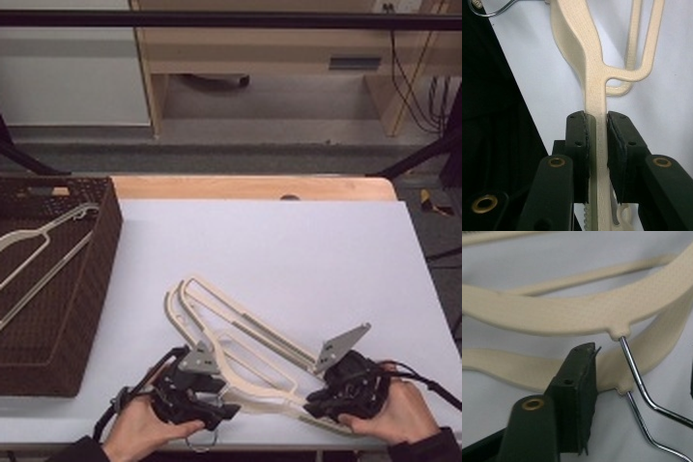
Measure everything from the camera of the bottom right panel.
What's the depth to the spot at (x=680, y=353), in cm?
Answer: about 13.4 cm
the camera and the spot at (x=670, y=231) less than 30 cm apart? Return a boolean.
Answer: true
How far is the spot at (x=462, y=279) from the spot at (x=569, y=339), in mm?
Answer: about 69 mm
